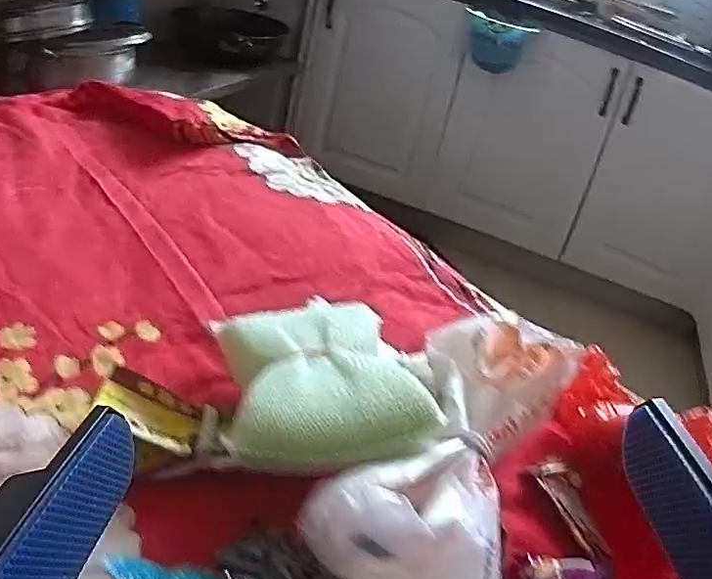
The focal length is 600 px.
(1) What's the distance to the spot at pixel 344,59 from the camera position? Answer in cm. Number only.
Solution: 156.1
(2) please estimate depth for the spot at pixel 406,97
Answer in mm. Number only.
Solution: 1550
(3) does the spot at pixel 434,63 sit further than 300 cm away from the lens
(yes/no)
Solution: No.
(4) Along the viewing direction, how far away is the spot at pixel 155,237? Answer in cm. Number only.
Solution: 42.1
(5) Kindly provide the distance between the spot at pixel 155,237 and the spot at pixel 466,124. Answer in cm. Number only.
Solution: 125.2
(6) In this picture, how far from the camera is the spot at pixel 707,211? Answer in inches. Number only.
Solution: 54.1
